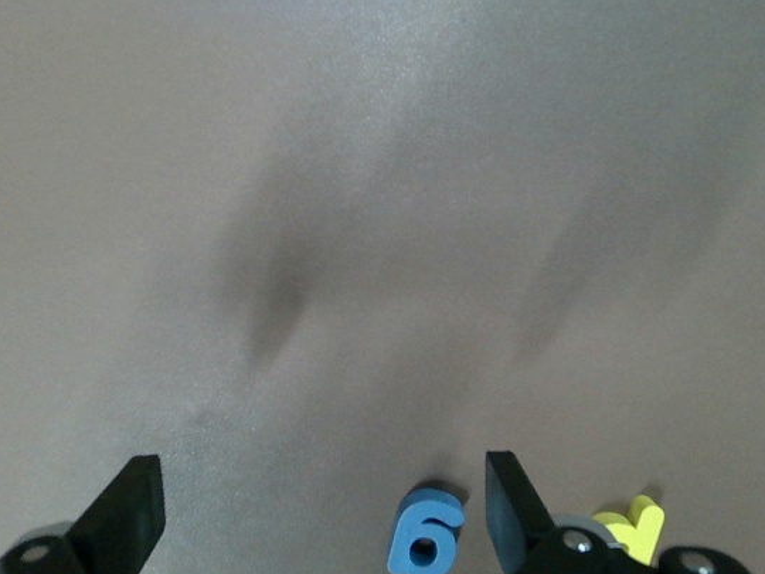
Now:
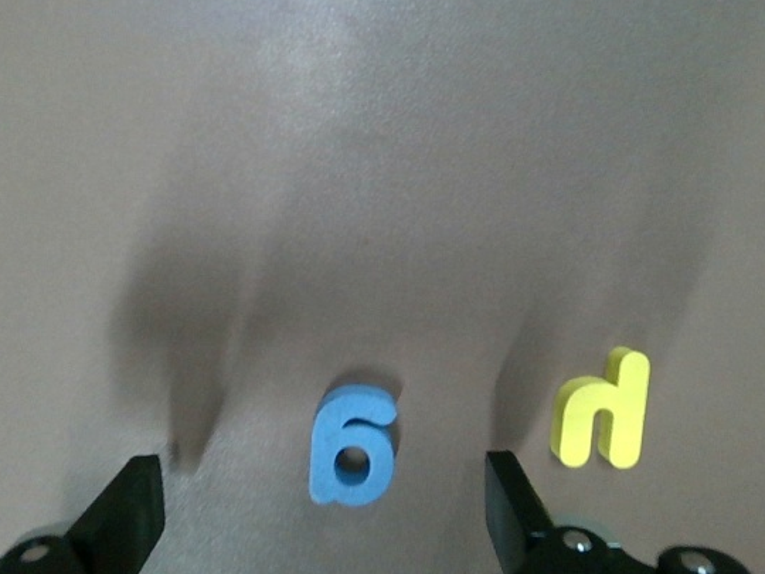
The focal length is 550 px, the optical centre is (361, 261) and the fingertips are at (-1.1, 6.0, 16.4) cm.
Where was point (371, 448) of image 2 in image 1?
[440, 541]
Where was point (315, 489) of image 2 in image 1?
[391, 564]
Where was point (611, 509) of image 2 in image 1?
out of view
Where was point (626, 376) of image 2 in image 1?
[645, 522]
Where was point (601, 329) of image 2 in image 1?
[627, 474]
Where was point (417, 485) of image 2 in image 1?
[467, 570]
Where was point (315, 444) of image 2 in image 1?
[398, 532]
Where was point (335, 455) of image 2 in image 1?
[412, 542]
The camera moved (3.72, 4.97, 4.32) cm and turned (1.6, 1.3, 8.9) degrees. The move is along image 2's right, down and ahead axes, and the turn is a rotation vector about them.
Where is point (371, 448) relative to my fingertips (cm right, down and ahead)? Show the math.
Same point in image 1: (440, 541)
Lens distortion: small
With the camera's turn undone = (440, 541) rotated by (-1.6, -1.3, -8.9) degrees = (472, 545)
Parallax in x = 472 − 371 = 101 px
Pixels from centre = 472 − 361 = 111 px
Depth = (focal length × move right − pixels from centre × move ahead) / parallax = (550 × 3.72 − 111 × 4.32) / 101 = (2046 − 479.52) / 101 = 1566.48 / 101 = 15.5 cm
Right of the camera = (x − centre x) × depth / focal length = (371 − 361) × 15.5 / 550 = 0.3 cm
Down from the camera = (y − centre y) × depth / focal length = (448 − 261) × 15.5 / 550 = 5.3 cm
Offset = (right, down, depth) − fingertips = (0.3, 5.3, 15.5) − (-1.1, 6.0, 16.4) = (1.4, -0.7, -0.9) cm
If I closed now, would that point be between the fingertips? yes
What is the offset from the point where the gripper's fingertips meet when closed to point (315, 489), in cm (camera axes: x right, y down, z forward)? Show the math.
Same point in image 1: (391, 564)
Lens distortion: small
With the camera's turn undone = (391, 564) rotated by (-1.6, -1.3, -8.9) degrees = (427, 576)
Parallax in x = 427 − 315 = 112 px
Pixels from centre = 427 − 361 = 66 px
Depth = (focal length × move right − pixels from centre × move ahead) / parallax = (550 × 3.72 − 66 × 4.32) / 112 = (2046 − 285.12) / 112 = 1760.88 / 112 = 15.7 cm
Right of the camera = (x − centre x) × depth / focal length = (315 − 361) × 15.7 / 550 = -1.3 cm
Down from the camera = (y − centre y) × depth / focal length = (489 − 261) × 15.7 / 550 = 6.5 cm
Offset = (right, down, depth) − fingertips = (-1.3, 6.5, 15.7) − (-1.1, 6.0, 16.4) = (-0.2, 0.5, -0.7) cm
If I closed now, would that point be between the fingertips? yes
